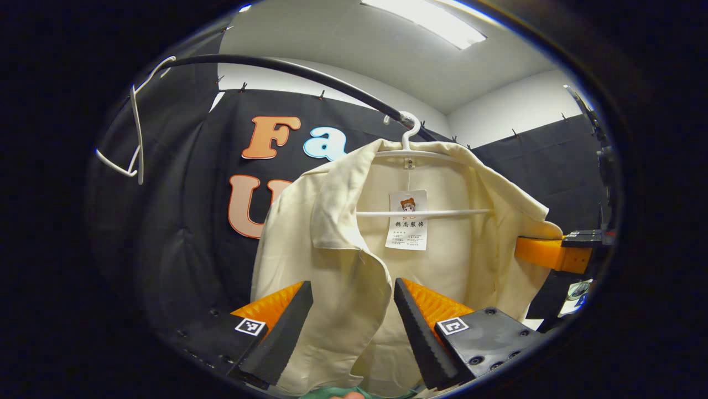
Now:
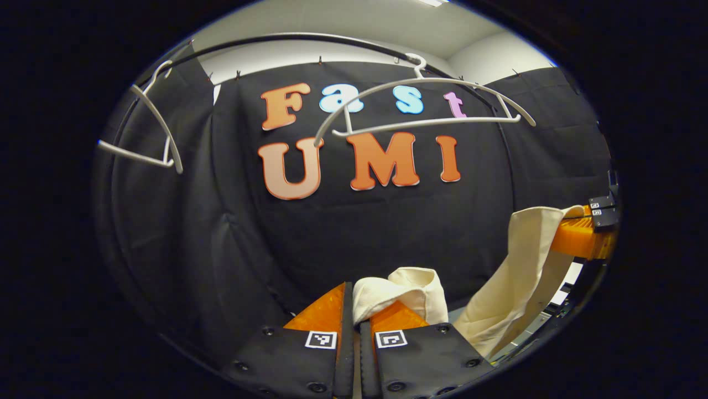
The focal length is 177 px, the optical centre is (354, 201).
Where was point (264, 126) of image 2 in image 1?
[244, 154]
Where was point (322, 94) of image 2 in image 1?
[310, 135]
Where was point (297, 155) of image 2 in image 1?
[265, 194]
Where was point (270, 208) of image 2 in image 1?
[227, 239]
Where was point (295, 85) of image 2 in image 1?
[288, 117]
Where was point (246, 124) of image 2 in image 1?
[229, 145]
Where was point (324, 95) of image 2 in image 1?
[311, 136]
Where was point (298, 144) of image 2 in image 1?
[270, 183]
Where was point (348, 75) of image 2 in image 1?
[342, 118]
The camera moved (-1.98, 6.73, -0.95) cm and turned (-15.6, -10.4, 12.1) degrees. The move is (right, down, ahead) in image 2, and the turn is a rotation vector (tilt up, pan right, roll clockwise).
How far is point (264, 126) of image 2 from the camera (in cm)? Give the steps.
Match in image 1: (244, 154)
Lens distortion: too large to triangulate
Depth by eye ≈ 74.7 cm
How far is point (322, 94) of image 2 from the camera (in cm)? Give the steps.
Match in image 1: (310, 135)
Lens distortion: too large to triangulate
Depth by eye ≈ 76.7 cm
